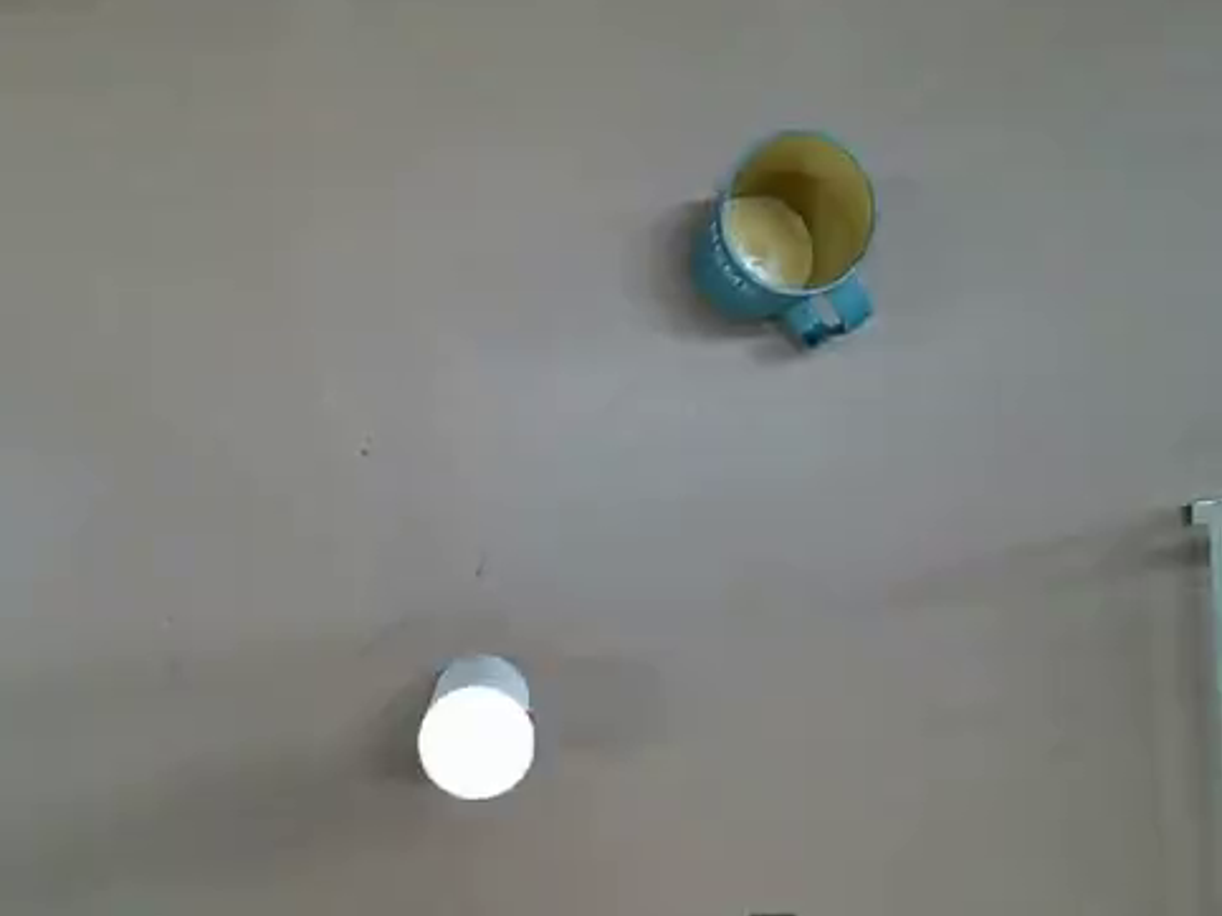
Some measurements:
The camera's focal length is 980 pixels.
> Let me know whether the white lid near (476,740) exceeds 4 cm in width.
yes
